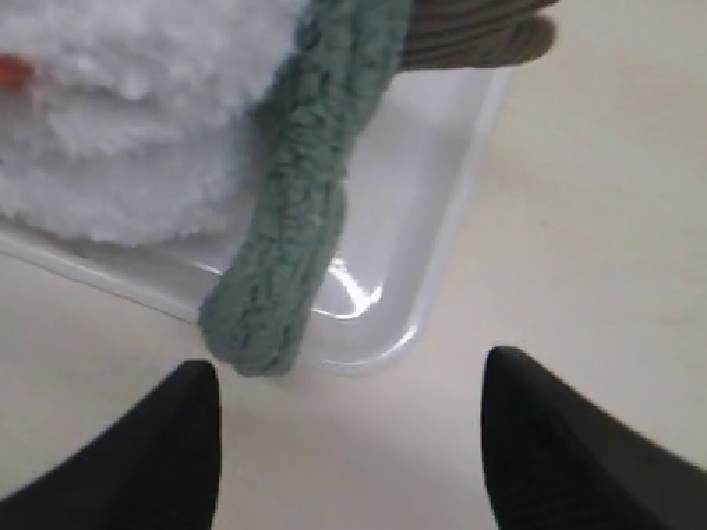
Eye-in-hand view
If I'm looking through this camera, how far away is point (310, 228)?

Roughly 17.1 cm.

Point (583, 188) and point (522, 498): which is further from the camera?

Point (583, 188) is the more distant one.

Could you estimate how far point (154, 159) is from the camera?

Its depth is about 16.2 cm.

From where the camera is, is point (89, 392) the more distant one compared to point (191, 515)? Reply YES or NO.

YES.

